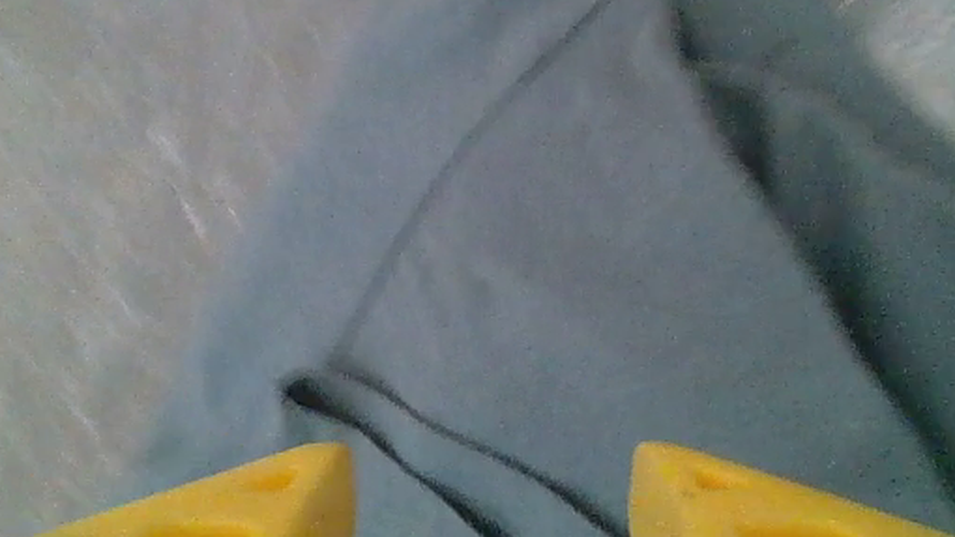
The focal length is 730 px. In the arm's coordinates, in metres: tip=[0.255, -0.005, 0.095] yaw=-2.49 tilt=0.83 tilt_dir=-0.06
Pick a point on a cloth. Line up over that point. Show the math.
Cloth: at (609, 203)
Spot straight below the gripper: (734, 381)
Gap right in the picture ≈ -0.029 m
Gap up in the picture ≈ 0.039 m
Picture right, in the arm's axes = (cos(yaw), sin(yaw)) = (cos(-2.49), sin(-2.49)) = (-0.795, -0.606)
Picture up, in the arm's axes = (-sin(yaw), cos(yaw)) = (0.606, -0.795)
Move = gap right × picture right + gap up × picture up = -0.029 × (-0.795, -0.606) + 0.039 × (0.606, -0.795) = (0.047, -0.013) m
Goal = tip + move = (0.255, -0.005) + (0.047, -0.013) = (0.302, -0.018) m
Distance to move = √(0.047² + (-0.013)²) = 0.049 m
Lined up to begin with (within 0.02 m)? 0.049 ≥ 0.02, so no
